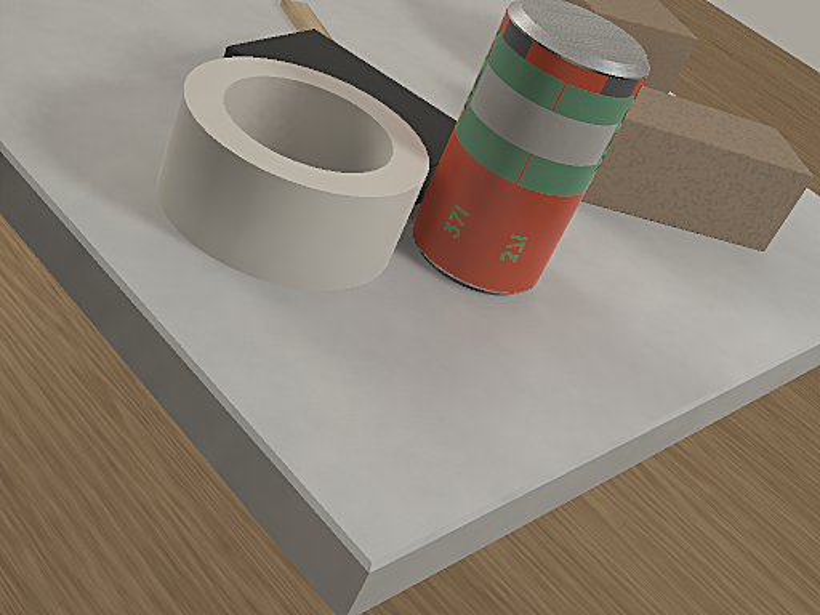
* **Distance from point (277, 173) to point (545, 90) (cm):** 11.4
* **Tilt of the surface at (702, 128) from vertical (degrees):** 90
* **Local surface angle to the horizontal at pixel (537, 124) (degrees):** 90
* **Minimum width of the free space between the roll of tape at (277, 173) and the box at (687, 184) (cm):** 13.3
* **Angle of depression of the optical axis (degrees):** 32
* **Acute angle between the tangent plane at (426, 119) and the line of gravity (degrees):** 90
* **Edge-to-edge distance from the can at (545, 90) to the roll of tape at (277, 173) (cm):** 1.0
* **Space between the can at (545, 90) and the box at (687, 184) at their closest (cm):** 7.7
